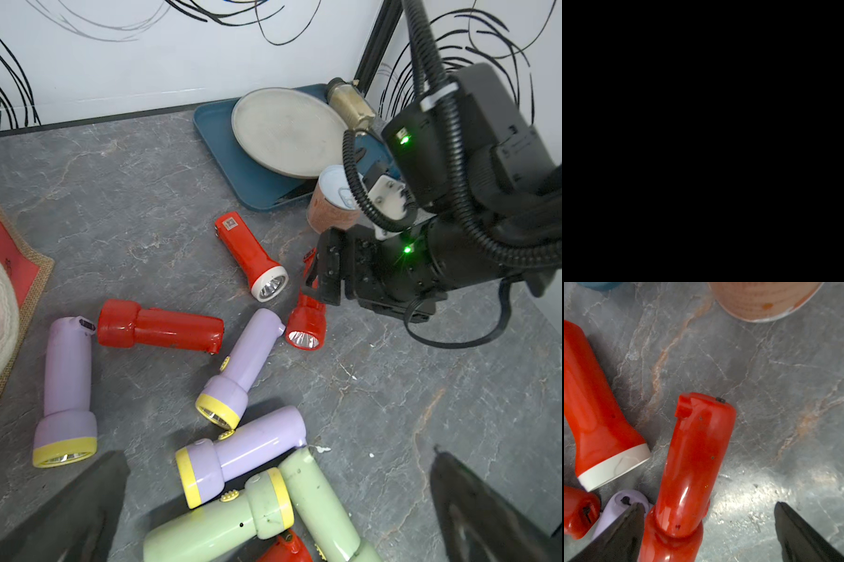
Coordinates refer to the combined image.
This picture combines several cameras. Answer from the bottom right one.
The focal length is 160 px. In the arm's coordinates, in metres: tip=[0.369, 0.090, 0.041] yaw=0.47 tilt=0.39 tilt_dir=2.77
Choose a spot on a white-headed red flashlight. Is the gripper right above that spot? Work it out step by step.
White-headed red flashlight: pixel (588, 408)
Where the gripper would land: (722, 480)
Error right in the image ≈ -0.089 m
Error up in the image ≈ 0.054 m
Image right, in the arm's axes = (cos(yaw), sin(yaw)) = (cos(0.47), sin(0.47)) = (0.892, 0.453)
Image up, in the arm's axes = (-sin(yaw), cos(yaw)) = (-0.453, 0.892)
Move = error right · image right + error up · image up = -0.089 · (0.892, 0.453) + 0.054 · (-0.453, 0.892) = (-0.104, 0.008) m
Goal = tip + move = (0.369, 0.090) + (-0.104, 0.008) = (0.265, 0.098) m
Length of the move = √((-0.104)² + 0.008²) = 0.104 m
Lined up (within 0.02 m)? 0.104 ≥ 0.02, so no
